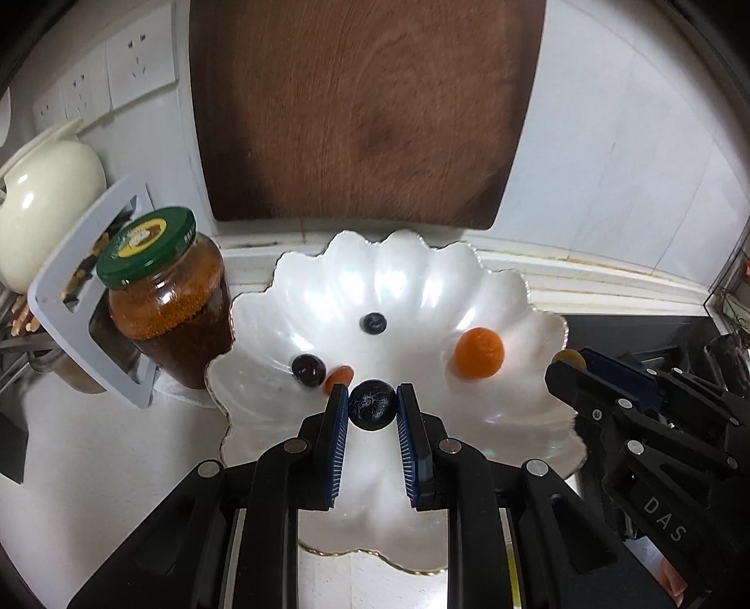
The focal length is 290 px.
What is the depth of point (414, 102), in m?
0.168
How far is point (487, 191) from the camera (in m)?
0.222
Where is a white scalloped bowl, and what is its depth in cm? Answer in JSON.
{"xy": [512, 312], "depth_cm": 25.9}
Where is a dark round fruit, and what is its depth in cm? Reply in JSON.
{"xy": [373, 404], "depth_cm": 11.6}
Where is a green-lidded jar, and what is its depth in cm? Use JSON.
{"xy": [164, 300], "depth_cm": 15.2}
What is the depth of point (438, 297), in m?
0.294
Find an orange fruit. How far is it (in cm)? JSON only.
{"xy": [478, 352], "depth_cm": 23.1}
